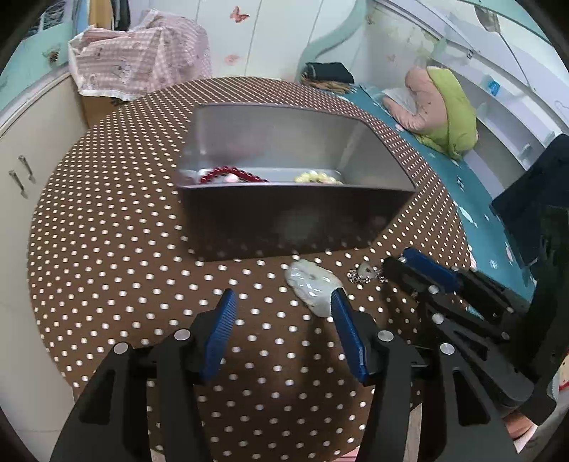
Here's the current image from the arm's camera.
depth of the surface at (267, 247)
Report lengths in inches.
5.7 inches.
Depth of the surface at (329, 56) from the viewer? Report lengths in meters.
1.220 meters.
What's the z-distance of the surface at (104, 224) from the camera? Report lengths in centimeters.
13.8 centimeters.
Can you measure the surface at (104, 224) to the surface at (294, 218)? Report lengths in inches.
6.2 inches.
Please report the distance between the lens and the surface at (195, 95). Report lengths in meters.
0.290 meters.
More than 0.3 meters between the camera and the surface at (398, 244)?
No.
